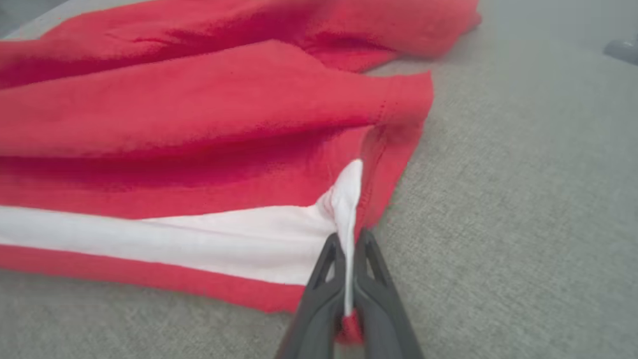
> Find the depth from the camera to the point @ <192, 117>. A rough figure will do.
13 centimetres
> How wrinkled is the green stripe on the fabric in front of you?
The stripe is white, not green.
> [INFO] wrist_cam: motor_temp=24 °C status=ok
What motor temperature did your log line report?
The log line reported a motor temperature of 24 °C.
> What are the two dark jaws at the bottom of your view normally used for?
They are used for gripping and holding objects.
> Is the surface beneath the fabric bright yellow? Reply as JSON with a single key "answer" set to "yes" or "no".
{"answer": "no"}
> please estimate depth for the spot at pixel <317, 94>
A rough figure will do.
13 centimetres
